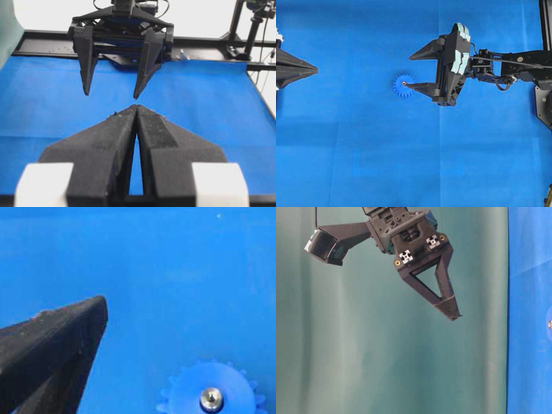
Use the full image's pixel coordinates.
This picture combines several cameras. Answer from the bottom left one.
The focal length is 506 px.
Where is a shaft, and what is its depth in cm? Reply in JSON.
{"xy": [210, 399], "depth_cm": 27.6}
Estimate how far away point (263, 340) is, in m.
0.344
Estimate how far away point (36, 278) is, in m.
0.373
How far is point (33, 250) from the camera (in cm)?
38.7
